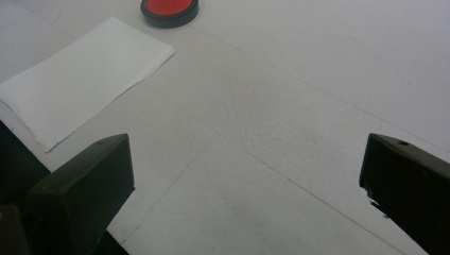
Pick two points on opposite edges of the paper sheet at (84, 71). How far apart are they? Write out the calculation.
Physical size ≈ 14.6 cm
Endpoints: (22, 119), (138, 32)
Apparent size = √((138 − 22)² + (119 − 32)²) = 145 px
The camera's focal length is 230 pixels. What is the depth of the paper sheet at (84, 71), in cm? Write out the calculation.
Depth = focal length × physical size / apparent size = 230 × 14.6 / 145 = 23.2 cm
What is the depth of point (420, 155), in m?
0.07
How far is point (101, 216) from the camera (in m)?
0.07
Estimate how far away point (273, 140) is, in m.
0.19
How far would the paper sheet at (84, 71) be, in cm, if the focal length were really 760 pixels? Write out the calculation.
Depth = focal length × physical size / apparent size = 760 × 14.6 / 145 = 76.5 cm
